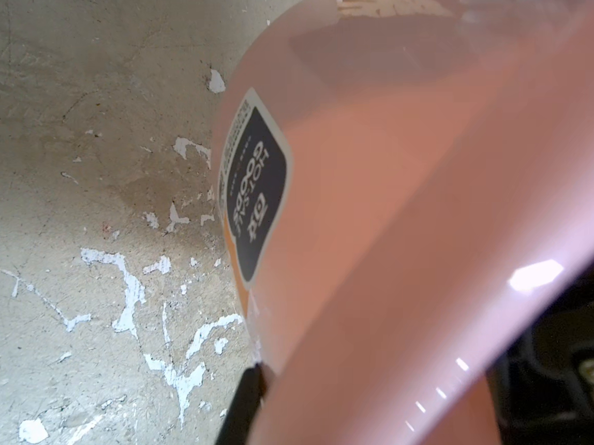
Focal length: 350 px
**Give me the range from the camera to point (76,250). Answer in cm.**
Approx. 23 centimeters.

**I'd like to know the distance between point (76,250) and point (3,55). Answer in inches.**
Approx. 5 inches.

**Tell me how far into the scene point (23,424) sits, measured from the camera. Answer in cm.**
Approx. 21 centimeters.

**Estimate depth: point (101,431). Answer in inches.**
Approx. 9 inches.

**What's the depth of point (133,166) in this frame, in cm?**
Approx. 26 centimeters.

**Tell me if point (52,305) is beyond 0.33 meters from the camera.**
No.

